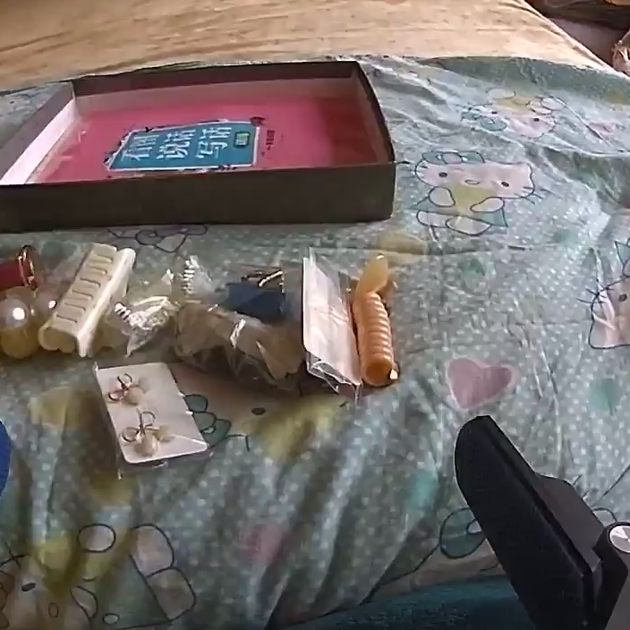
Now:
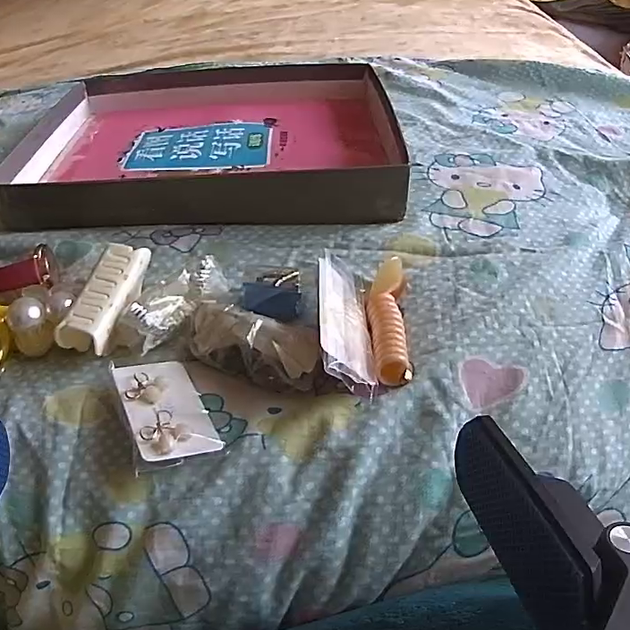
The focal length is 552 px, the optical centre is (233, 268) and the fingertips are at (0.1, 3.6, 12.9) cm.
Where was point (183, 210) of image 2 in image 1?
[169, 210]
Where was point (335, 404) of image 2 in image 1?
[319, 404]
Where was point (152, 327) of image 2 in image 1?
[136, 328]
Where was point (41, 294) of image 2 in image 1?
[26, 296]
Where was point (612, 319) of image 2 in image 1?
[602, 317]
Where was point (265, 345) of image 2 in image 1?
[248, 346]
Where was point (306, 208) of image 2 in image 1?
[293, 207]
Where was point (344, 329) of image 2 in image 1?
[328, 329]
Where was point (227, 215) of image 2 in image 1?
[213, 214]
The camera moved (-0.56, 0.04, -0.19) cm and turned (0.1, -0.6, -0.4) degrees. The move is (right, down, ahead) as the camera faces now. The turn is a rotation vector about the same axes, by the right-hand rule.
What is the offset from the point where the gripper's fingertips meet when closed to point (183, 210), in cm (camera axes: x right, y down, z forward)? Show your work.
In image 1: (169, 210)
Lens distortion: small
Without the rotation = (169, 210) rotated by (-0.1, 0.6, 0.4) degrees = (175, 211)
Disparity in x = 175 − 183 = -8 px, too small to triangulate
Depth by eye ≈ 36.9 cm
Right of the camera = (x − centre x) × depth / focal length = (183 − 233) × 36.9 / 552 = -3.3 cm
Down from the camera = (y − centre y) × depth / focal length = (210 − 268) × 36.9 / 552 = -3.9 cm
Offset = (right, down, depth) − fingertips = (-3.3, -3.9, 36.9) − (0.1, 3.6, 12.9) = (-3.4, -7.5, 24.0) cm
Would the fingertips close on that exact spot? no
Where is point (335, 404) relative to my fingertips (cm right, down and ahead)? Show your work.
In image 1: (319, 404)
Lens distortion: small
Without the rotation = (319, 404) rotated by (-0.1, 0.6, 0.4) degrees = (324, 406)
Disparity in x = 324 − 335 = -11 px
Pixels from centre = 324 − 233 = 91 px
Depth = (focal length × move right − pixels from centre × move ahead) / disparity = (552 × (-0.56) − 91 × (-0.19)) / (-11) = (-309.12 − (-17.29)) / (-11) = -291.83 / (-11) = 26.5 cm
Right of the camera ≈ 5.1 cm
Down from the camera ≈ 6.7 cm
Offset = (right, down, depth) − fingertips = (5.1, 6.7, 26.5) − (0.1, 3.6, 12.9) = (5.0, 3.1, 13.6) cm
Would the fingertips close on that exact spot? no
